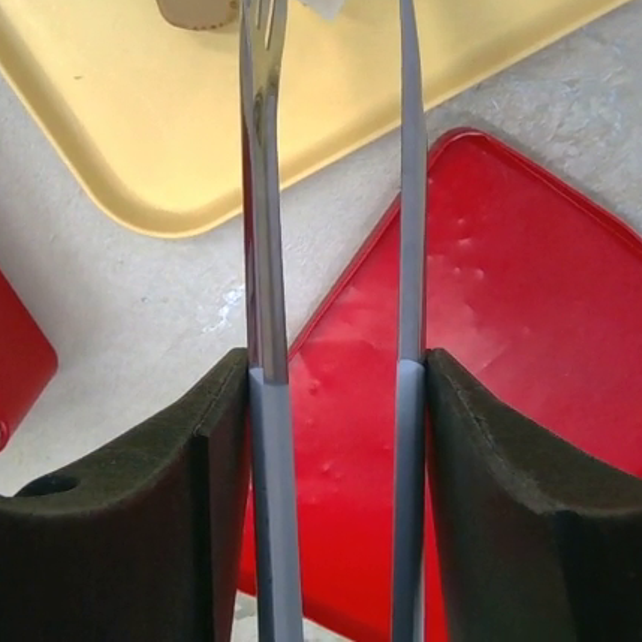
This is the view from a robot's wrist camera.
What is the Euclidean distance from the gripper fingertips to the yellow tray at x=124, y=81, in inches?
~5.9 in
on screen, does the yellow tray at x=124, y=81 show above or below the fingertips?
above
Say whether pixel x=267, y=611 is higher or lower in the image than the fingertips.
lower
